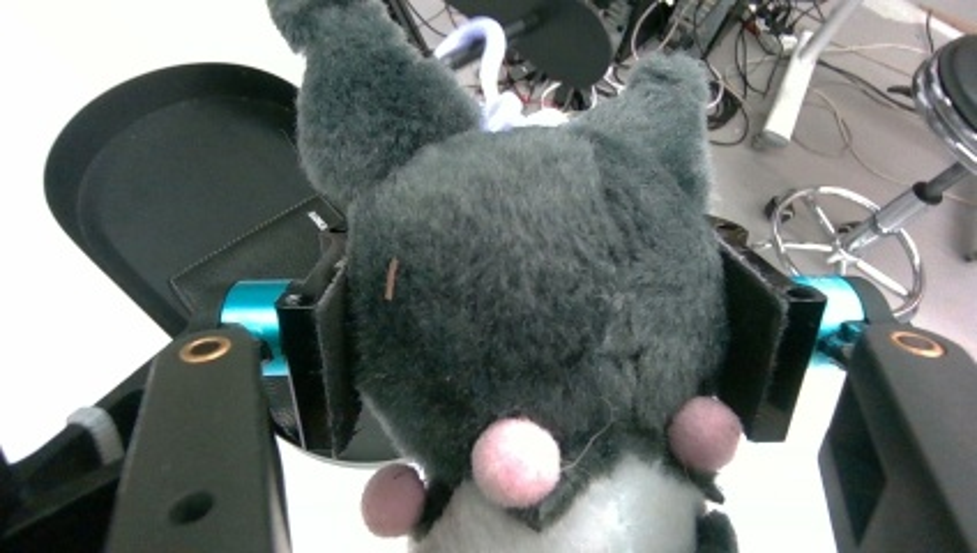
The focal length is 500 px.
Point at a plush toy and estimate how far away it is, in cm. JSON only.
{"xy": [533, 270], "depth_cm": 7.3}
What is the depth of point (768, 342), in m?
0.076
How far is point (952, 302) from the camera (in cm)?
117.5
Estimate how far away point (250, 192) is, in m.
0.313
